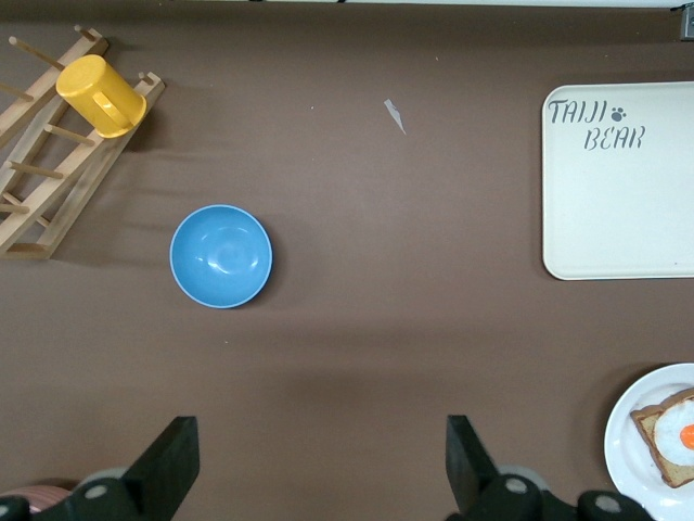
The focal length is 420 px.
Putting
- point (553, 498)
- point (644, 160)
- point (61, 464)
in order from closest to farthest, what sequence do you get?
point (553, 498), point (644, 160), point (61, 464)

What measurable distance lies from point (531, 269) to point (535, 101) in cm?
23.2

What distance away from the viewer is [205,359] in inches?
23.70

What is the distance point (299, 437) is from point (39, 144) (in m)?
0.554

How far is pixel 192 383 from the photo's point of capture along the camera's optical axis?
0.604 metres

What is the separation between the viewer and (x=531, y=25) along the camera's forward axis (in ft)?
1.871

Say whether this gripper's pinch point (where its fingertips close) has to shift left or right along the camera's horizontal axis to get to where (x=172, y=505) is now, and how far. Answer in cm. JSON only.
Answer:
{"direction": "left", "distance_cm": 4.5}

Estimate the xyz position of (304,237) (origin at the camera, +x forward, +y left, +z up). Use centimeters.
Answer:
(59.1, 6.5, 4.0)

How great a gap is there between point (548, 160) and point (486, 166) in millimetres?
85

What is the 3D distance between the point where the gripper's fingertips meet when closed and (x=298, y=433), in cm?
47.7

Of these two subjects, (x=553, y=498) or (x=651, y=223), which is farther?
(x=651, y=223)

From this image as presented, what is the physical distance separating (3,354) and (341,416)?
0.502m

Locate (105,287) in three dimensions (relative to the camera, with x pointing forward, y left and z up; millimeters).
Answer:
(602, 353, -31)

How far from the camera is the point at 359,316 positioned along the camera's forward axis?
59.3 cm

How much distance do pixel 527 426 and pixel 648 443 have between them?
6.24 inches

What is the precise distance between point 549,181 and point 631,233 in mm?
135

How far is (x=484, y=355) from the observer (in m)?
0.590

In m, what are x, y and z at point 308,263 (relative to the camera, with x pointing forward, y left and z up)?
(0.592, 0.059, 0.003)

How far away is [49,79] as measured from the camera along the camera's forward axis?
0.548m

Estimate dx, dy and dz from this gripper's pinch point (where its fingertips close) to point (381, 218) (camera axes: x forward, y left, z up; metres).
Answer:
(0.422, -0.053, 0.127)

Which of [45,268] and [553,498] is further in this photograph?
[45,268]

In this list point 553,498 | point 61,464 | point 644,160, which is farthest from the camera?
point 61,464

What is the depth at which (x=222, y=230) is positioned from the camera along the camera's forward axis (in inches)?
22.62

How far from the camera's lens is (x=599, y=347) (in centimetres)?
58.5

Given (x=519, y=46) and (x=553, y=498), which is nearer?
(x=553, y=498)

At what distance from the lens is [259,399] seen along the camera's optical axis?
1.975ft

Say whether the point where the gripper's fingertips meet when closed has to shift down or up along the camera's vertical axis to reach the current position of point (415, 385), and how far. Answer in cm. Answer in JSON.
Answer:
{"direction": "down", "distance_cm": 10.8}
